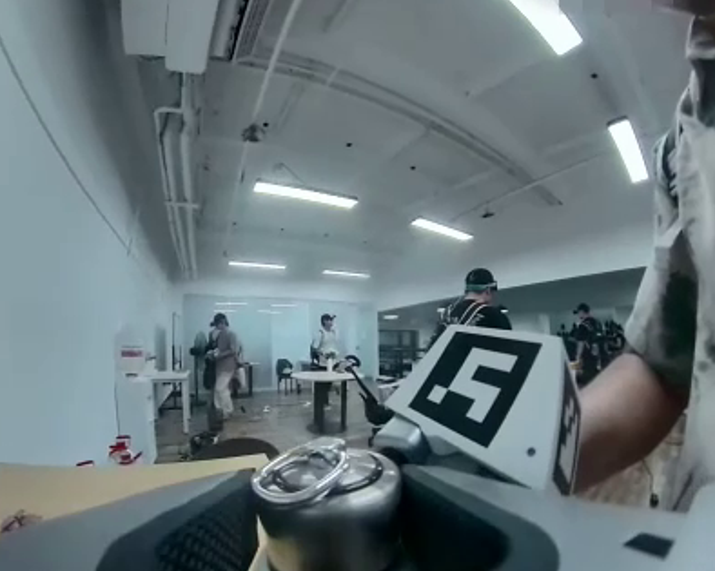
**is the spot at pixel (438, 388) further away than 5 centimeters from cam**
yep

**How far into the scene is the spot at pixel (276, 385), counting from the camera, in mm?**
5071 millimeters

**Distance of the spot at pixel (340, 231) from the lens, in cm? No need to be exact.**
598 centimeters

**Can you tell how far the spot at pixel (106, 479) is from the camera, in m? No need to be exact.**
0.48 meters

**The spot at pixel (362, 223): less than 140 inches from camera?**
nope

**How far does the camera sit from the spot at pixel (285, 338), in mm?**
5299 millimeters

